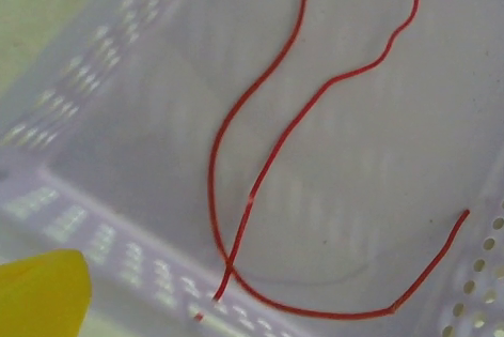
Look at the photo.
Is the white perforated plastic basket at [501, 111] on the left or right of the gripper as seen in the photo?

right

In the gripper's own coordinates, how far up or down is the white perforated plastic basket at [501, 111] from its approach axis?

2.2 in down

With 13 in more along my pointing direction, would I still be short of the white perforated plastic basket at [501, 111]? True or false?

false

